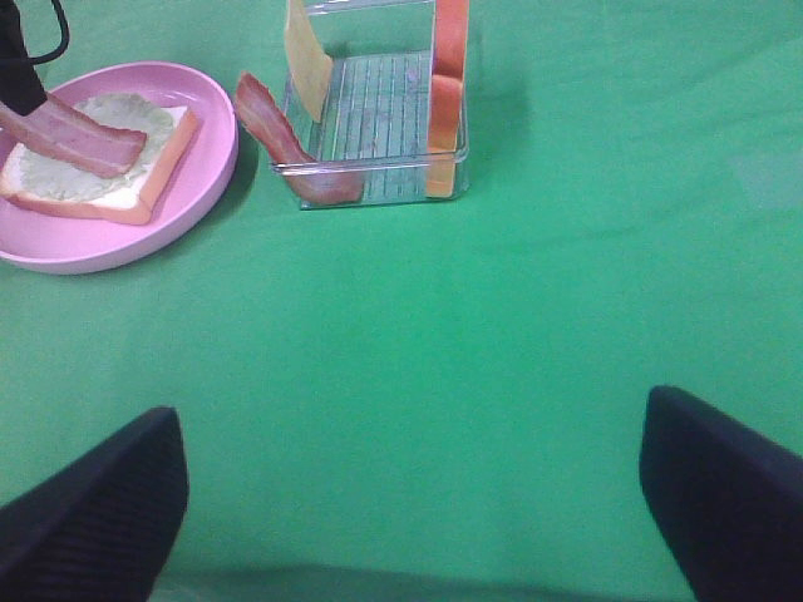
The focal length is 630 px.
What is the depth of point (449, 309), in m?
0.379
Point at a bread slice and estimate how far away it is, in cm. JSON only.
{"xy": [43, 184], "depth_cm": 44.4}
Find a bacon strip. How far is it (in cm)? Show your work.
Location: (57, 131)
Endpoints: (57, 158), (77, 111)
Apparent size = √((77 − 57)² + (158 − 111)²) = 51 px
Real size ≈ 3.5 cm
Depth = focal length × real size / apparent size = 630 × 3.5 / 51 = 43.2 cm
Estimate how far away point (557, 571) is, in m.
0.293
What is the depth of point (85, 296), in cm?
42.4
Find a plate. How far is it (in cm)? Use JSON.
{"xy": [43, 243], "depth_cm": 44.6}
